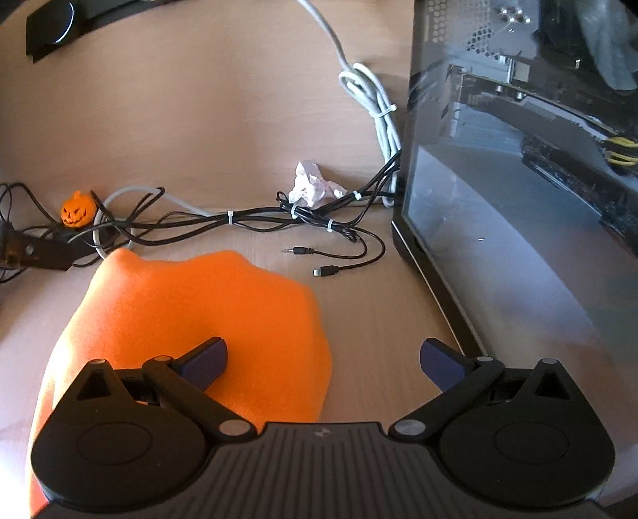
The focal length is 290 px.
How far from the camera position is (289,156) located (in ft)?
1.130

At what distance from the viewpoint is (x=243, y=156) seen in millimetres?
337

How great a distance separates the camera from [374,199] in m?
0.354

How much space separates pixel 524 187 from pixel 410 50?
20.9 cm

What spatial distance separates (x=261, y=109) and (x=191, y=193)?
0.464 feet

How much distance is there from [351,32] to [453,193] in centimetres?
21.6

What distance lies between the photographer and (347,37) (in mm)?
256

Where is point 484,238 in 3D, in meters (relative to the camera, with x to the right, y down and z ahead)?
(0.107, -0.023, 0.184)

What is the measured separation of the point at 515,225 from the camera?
0.155 metres

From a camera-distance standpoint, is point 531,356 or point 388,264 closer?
point 531,356

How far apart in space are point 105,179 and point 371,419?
42.3 cm

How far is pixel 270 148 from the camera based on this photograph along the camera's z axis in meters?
0.335

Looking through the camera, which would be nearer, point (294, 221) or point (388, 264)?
point (388, 264)

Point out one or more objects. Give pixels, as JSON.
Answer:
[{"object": "glass-sided computer case", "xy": [518, 199]}, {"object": "orange cloth", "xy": [199, 311]}]

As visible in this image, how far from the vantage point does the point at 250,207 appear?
0.380 metres

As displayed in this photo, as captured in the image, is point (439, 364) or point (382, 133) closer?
point (439, 364)

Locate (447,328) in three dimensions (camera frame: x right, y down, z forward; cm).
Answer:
(10.6, 4.9, 24.7)

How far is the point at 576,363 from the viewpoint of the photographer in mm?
104
